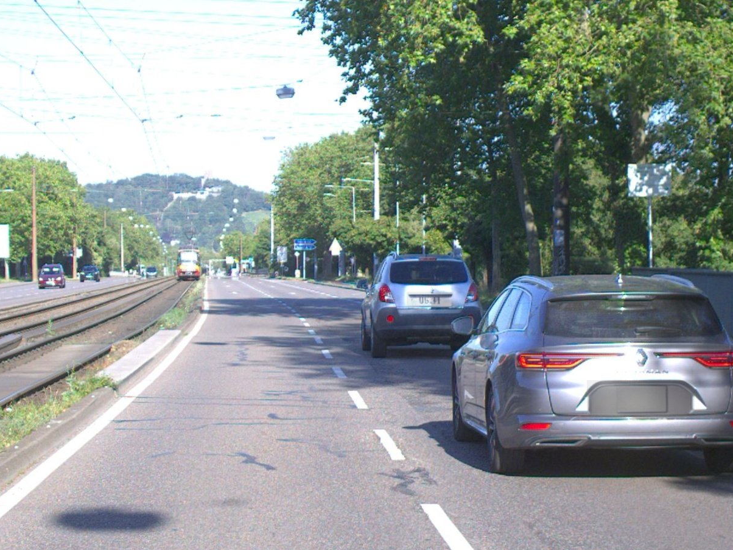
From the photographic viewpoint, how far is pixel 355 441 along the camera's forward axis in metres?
18.0

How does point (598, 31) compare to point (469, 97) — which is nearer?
point (598, 31)

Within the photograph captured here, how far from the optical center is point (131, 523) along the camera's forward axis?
1212 cm

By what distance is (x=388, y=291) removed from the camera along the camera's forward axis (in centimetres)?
3587

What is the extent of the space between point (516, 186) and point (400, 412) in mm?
53140

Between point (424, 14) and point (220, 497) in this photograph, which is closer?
point (220, 497)

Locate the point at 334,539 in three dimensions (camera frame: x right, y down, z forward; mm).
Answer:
(-181, 1487, 11773)

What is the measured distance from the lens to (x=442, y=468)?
15.7 metres

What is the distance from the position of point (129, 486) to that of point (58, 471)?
121cm

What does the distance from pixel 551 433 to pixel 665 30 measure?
29233mm

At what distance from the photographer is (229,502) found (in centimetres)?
1333

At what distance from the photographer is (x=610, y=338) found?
13.8m

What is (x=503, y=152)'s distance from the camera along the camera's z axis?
7216 cm

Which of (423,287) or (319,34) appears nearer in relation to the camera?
(423,287)

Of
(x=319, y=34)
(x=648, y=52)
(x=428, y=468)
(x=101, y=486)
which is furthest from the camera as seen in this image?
(x=319, y=34)

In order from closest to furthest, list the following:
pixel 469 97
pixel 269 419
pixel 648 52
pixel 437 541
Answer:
pixel 437 541 → pixel 269 419 → pixel 648 52 → pixel 469 97

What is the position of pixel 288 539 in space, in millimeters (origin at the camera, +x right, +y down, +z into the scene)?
(-433, 1468, 11637)

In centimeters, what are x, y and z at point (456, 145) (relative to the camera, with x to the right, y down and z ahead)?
(318, -455, 7400)

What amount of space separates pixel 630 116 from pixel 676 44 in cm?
1042

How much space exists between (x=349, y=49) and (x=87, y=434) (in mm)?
39149

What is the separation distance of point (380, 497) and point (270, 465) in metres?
2.23

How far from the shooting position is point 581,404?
13.7 meters

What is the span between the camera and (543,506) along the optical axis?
43.7 feet
